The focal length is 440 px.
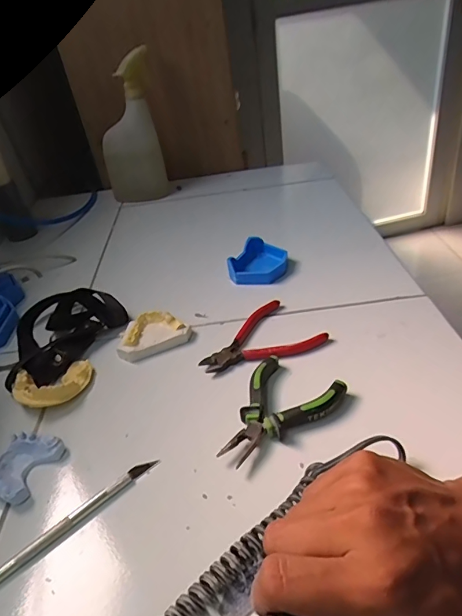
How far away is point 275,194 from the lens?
0.77m

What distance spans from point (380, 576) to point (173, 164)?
793 mm

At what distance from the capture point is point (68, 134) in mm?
813

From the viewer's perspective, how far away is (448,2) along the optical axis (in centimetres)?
119.6

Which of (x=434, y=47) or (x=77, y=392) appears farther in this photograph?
(x=434, y=47)

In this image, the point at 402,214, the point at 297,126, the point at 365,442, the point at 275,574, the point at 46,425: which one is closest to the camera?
the point at 275,574

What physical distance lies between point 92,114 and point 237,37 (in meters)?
0.76

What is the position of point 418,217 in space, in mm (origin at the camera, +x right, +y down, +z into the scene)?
(810, -392, 1923)

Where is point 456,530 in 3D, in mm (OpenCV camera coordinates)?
(114, 113, 225)

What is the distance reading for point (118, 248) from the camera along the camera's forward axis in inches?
34.31

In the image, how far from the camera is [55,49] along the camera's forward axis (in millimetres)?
720

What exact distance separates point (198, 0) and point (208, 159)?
0.25m

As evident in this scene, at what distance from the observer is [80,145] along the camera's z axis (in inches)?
32.62

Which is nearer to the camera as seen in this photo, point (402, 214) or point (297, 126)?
point (297, 126)

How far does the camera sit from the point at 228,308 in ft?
3.05

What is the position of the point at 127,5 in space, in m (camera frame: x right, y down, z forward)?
(-0.162, -0.470, 0.691)

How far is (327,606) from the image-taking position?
0.648ft

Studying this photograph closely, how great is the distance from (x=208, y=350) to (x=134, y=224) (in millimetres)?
482

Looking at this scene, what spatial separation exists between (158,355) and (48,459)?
13.9cm

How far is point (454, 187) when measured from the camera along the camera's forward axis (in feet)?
5.49

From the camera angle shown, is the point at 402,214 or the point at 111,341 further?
the point at 402,214

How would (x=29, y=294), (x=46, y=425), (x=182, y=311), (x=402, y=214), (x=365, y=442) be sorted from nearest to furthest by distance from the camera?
1. (x=365, y=442)
2. (x=46, y=425)
3. (x=29, y=294)
4. (x=182, y=311)
5. (x=402, y=214)

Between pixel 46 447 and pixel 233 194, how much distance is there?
0.56 metres
